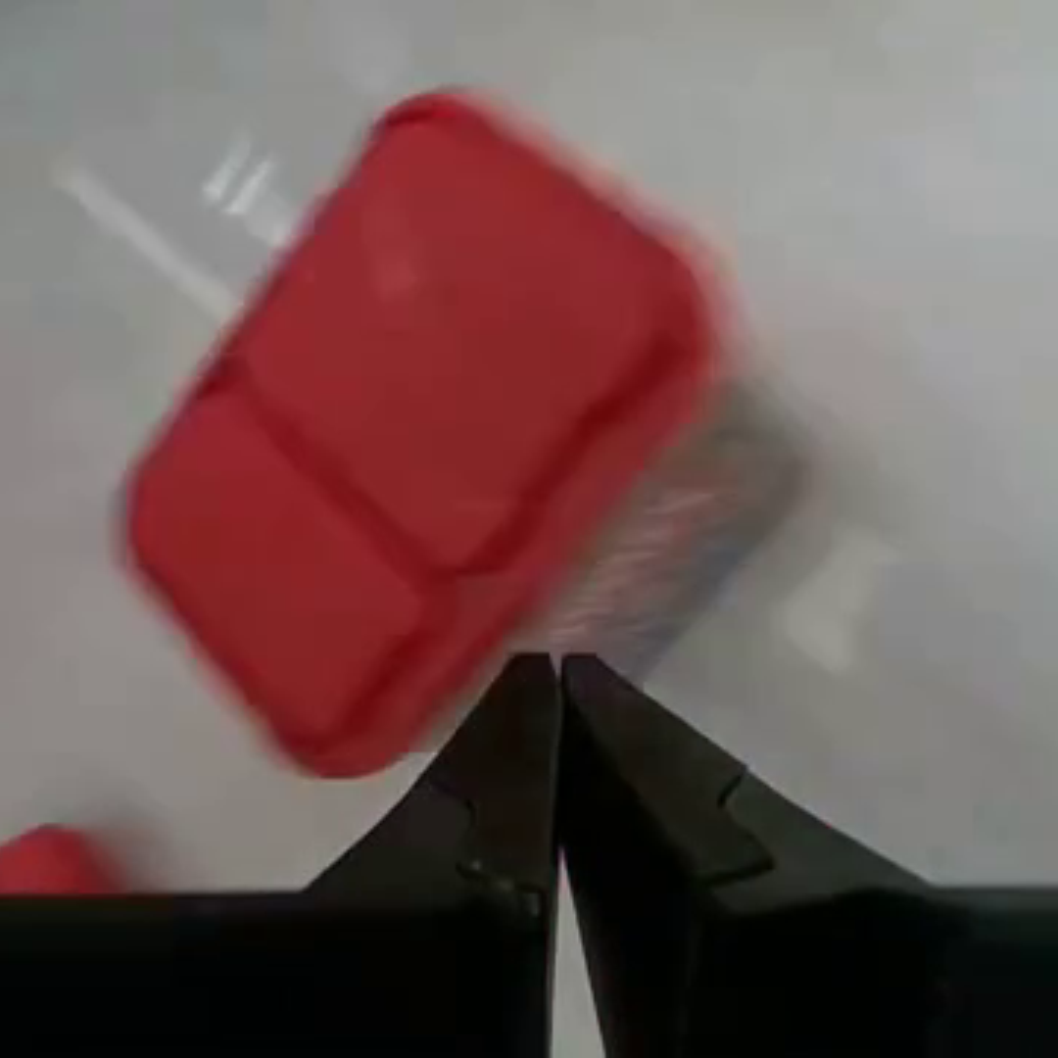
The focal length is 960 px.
**Question:** Tell me if the small red square box seen at [451, 383] is wider than 1 inch.
**Answer:** yes

**Question:** Give me the range from the camera to the small red square box seen at [451, 383]. Measure in inches. A rough figure will do.
**Answer:** 3

